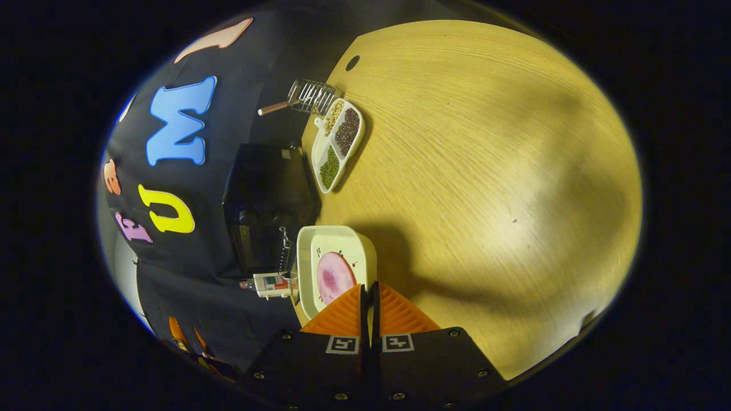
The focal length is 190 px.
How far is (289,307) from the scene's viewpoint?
3.393ft

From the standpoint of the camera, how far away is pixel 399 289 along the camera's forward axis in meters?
0.18

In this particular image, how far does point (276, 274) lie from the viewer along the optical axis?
60.9 centimetres

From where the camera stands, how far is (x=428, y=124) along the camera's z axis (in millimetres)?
147

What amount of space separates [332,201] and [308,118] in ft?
1.18

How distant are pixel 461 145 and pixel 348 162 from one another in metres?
0.18

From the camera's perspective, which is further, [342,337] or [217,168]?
[217,168]

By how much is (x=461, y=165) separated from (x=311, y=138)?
0.41m

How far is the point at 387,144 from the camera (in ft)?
0.64

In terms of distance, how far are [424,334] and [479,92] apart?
0.19 m

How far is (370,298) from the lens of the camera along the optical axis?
0.12 m

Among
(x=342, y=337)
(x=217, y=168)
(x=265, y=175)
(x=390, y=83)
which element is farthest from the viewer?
(x=217, y=168)

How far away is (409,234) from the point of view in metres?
0.17

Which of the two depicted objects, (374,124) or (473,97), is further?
(374,124)

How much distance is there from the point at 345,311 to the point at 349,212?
0.598 feet

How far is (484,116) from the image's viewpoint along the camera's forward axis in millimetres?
102

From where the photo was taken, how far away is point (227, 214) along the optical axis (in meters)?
0.26

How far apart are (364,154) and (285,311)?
133.1cm

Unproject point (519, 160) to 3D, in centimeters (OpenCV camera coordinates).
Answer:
(10.1, -3.7, 8.6)

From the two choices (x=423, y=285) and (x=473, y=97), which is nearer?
(x=473, y=97)

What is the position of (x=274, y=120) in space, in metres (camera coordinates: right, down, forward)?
(-0.276, -0.300, 0.433)

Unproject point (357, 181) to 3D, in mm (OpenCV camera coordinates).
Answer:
(-14, -43, 247)

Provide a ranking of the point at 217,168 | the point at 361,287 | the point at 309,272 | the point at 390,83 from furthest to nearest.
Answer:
the point at 217,168, the point at 309,272, the point at 390,83, the point at 361,287
